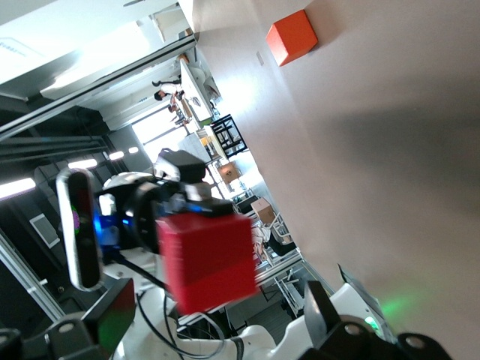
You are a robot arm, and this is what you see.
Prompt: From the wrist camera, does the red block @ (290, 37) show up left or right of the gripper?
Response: Right

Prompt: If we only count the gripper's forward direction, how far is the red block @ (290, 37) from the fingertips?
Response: 26.6 centimeters

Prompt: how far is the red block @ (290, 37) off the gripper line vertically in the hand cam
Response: Up 23.1 centimeters

